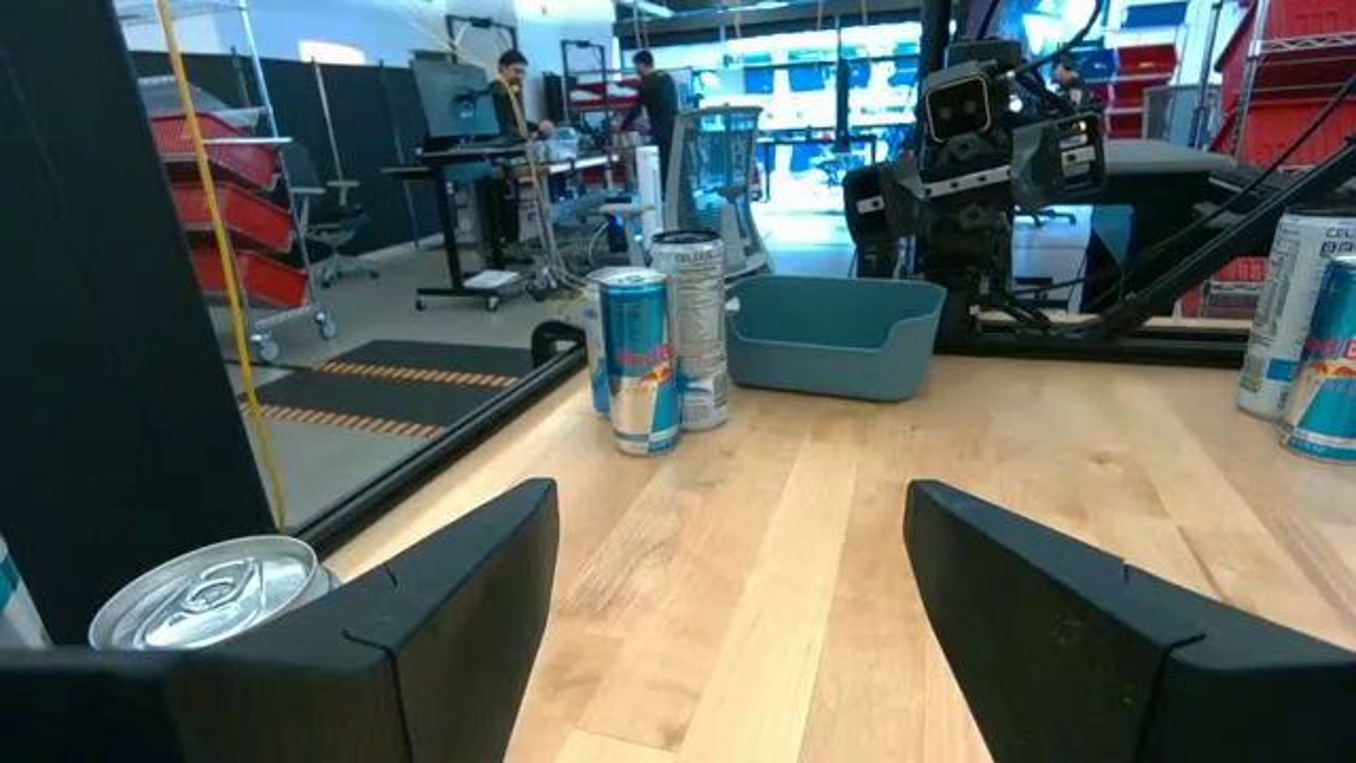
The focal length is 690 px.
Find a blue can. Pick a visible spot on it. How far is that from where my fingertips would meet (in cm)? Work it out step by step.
Where the fingertips would meet: at (747, 508), depth ≈ 11.0 cm
Blue can: at (632, 287), depth ≈ 52.5 cm
Ahead = object depth - fingertip depth = 52.5 - 11.0 = 41.5 cm
Right of the fingertips ≈ -4.9 cm
Down from the fingertips ≈ -9.6 cm
Total distance = sqrt(ahead^2 + right^2 + down^2) = sqrt(41.5^2 + (-4.9)^2 + (-9.6)^2) = 42.9 cm
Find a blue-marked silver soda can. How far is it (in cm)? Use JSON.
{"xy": [246, 579], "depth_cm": 20.4}
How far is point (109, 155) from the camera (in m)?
1.203
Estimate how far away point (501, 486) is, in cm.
53.5
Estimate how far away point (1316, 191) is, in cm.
63.2
